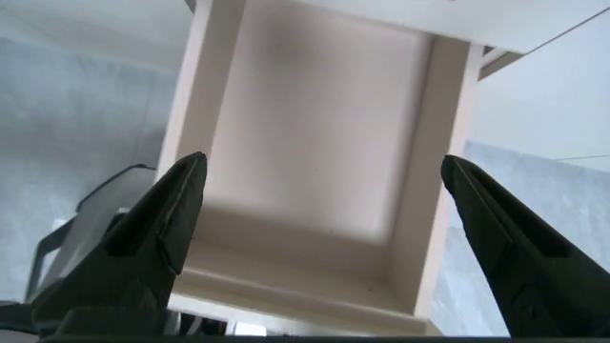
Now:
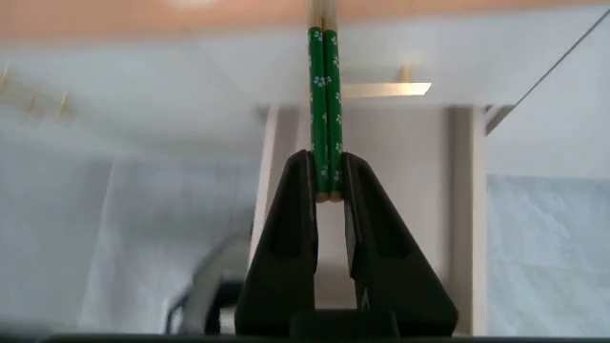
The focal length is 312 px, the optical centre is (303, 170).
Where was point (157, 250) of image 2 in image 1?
[32, 170]
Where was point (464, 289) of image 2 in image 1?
[411, 260]
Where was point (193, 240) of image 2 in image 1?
[83, 163]
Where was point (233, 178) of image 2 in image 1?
[144, 92]
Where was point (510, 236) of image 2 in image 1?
hidden
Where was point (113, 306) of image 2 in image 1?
out of view
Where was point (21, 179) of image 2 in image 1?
out of view
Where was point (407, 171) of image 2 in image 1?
[366, 114]
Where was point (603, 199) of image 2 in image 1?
[524, 172]
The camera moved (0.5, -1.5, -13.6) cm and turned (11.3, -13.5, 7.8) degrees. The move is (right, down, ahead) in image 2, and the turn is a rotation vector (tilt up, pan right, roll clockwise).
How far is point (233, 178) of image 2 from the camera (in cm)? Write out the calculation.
Same point in image 1: (144, 92)
Lens distortion: small
Without the rotation = (144, 92) rotated by (-11.3, 13.5, -7.8) degrees = (226, 174)
Parallax in x = 226 - 233 = -7 px, too small to triangulate
Depth by eye: about 108.3 cm
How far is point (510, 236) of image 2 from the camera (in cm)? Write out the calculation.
Same point in image 1: hidden, so can't triangulate
Depth by eye: about 86.3 cm
